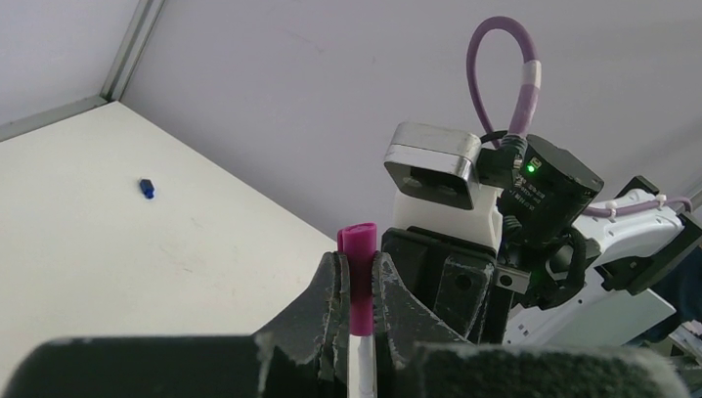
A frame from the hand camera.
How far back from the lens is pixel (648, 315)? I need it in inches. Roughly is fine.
It's about 39 inches away.
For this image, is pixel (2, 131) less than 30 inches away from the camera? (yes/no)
Yes.
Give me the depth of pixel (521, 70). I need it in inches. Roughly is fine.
About 29 inches from the camera.
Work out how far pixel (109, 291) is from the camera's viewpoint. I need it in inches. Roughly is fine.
The depth is 19 inches.
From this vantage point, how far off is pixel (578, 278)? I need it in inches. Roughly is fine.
About 12 inches from the camera.
